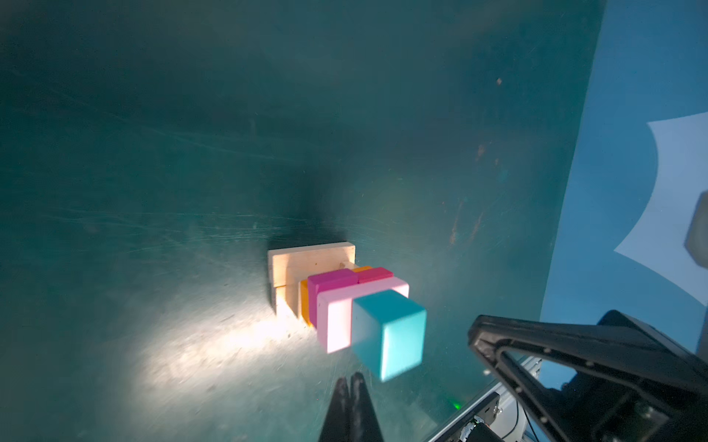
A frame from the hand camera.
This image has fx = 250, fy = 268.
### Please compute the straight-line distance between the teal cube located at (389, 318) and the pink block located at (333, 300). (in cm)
about 3.5 cm

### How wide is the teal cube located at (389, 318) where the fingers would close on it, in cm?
about 4.1 cm

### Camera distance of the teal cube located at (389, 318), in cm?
about 13.2 cm

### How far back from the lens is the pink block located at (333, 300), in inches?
about 5.8 in

